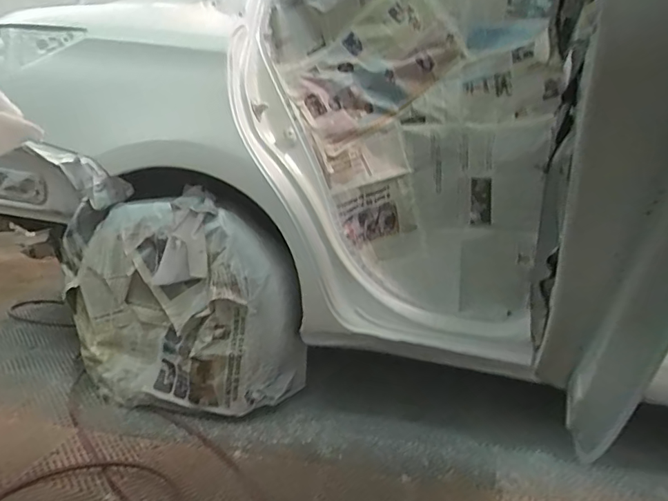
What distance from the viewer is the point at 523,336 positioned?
3.738 feet

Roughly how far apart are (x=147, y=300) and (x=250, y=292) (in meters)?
0.28

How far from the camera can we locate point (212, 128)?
3.801 feet

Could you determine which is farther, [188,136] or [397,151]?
[397,151]

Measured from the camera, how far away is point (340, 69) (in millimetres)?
1279

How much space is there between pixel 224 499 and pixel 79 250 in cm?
74.0

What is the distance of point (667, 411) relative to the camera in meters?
1.15

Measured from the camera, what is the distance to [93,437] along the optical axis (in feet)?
3.47

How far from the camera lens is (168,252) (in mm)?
1144

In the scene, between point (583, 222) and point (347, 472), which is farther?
point (347, 472)

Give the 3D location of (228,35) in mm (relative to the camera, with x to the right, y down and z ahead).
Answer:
(-263, -538, 1122)

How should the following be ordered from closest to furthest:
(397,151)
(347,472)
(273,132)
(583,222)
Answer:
(583,222) < (347,472) < (273,132) < (397,151)

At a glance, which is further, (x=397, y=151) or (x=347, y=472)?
(x=397, y=151)

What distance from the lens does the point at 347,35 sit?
1.30 m

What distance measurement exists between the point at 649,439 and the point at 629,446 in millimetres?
55

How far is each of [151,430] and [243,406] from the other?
0.23 metres

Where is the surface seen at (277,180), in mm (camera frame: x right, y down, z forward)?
(-141, -173, 1109)

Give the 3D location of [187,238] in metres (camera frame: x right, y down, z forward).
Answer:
(-0.369, -0.030, 1.130)

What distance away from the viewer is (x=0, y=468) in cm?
94.4

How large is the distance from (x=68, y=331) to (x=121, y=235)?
656 millimetres

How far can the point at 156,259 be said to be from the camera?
115.1 cm

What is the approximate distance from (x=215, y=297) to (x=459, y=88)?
0.87 m

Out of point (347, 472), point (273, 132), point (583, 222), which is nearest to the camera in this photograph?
point (583, 222)
